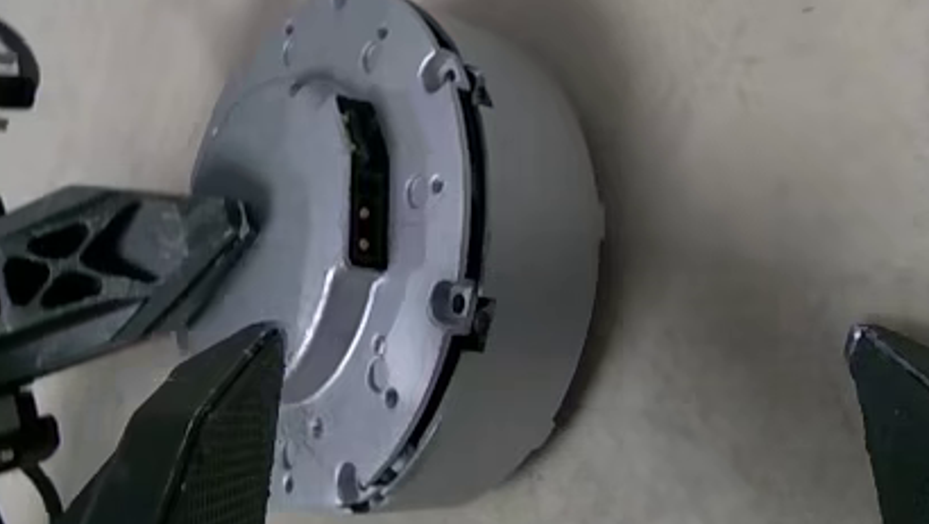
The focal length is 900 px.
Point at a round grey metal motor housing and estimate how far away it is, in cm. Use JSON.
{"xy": [404, 155], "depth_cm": 12.8}
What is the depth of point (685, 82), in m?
0.132
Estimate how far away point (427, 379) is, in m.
0.116
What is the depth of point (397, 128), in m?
0.130
